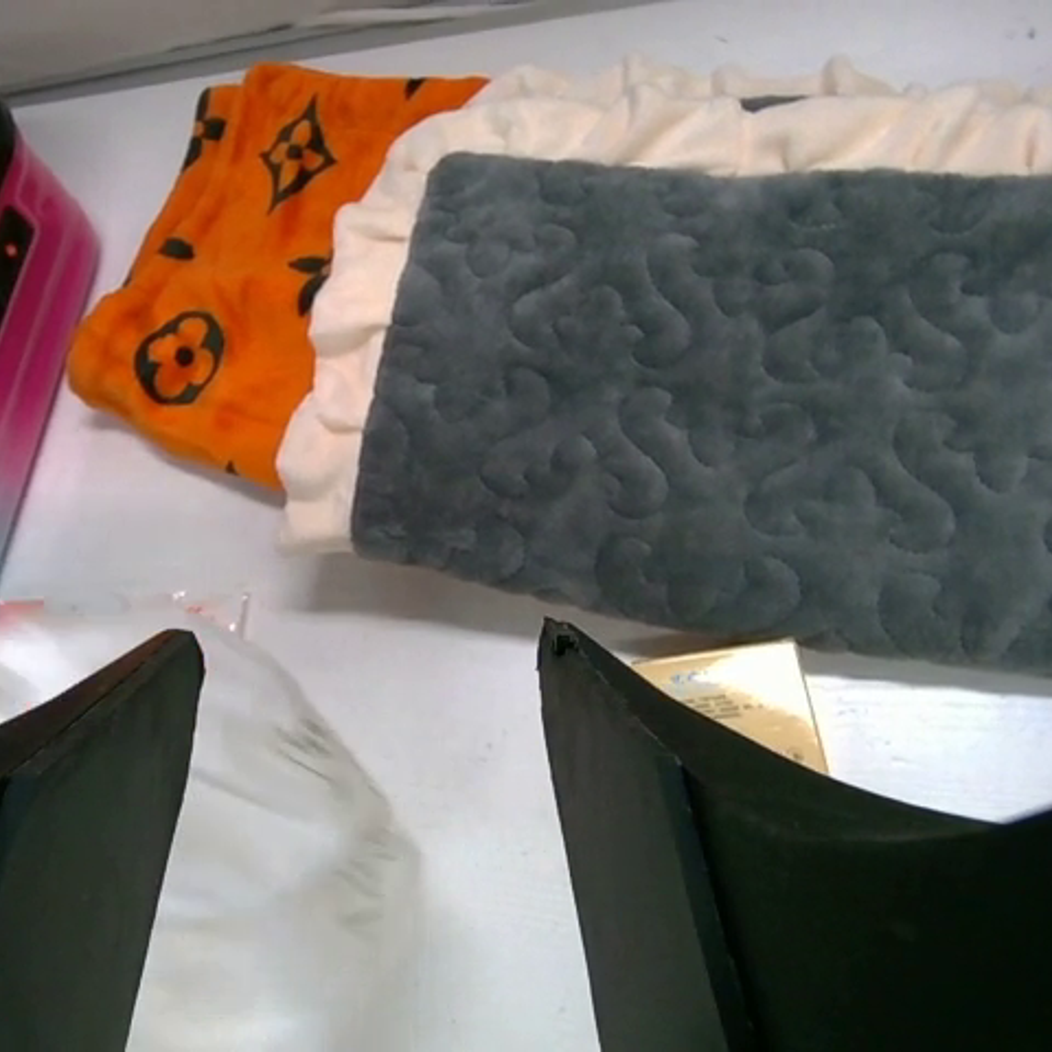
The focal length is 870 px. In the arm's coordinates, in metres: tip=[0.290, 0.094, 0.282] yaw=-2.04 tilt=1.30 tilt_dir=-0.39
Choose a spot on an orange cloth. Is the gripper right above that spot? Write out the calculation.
Orange cloth: at (198, 351)
Going straight down, the gripper lands at: (561, 804)
Error right in the image ≈ -0.175 m
Error up in the image ≈ 0.243 m
Image right, in the arm's axes = (cos(yaw), sin(yaw)) = (cos(-2.04), sin(-2.04)) = (-0.452, -0.892)
Image up, in the arm's axes = (-sin(yaw), cos(yaw)) = (0.892, -0.452)
Move = error right · image right + error up · image up = -0.175 · (-0.452, -0.892) + 0.243 · (0.892, -0.452) = (0.296, 0.046) m
Target = tip + move = (0.290, 0.094) + (0.296, 0.046) = (0.586, 0.140) m
Length of the move = √(0.296² + 0.046²) = 0.300 m
Lined up (within 0.02 m)? 0.300 ≥ 0.02, so no
